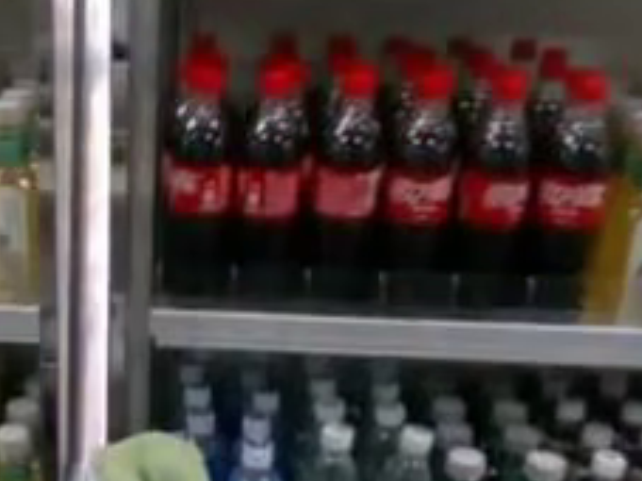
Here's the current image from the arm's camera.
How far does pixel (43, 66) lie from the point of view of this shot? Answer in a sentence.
The camera sees pixel (43, 66) at a depth of 30.4in.
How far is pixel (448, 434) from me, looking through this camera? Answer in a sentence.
Pixel (448, 434) appears at a camera distance of 41.0in.
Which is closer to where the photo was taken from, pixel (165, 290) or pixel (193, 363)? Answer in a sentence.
Of pixel (193, 363) and pixel (165, 290), the one nearer the lens is pixel (165, 290).
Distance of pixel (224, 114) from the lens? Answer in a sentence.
The estimated depth of pixel (224, 114) from the camera is 36.1in.
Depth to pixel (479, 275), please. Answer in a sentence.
From the viewpoint of this photo, pixel (479, 275) is 38.0in away.
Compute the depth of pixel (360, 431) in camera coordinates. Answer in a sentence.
The range from the camera to pixel (360, 431) is 41.1in.
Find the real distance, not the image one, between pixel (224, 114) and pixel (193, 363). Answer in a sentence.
Pixel (224, 114) and pixel (193, 363) sit about 14.3in from each other.
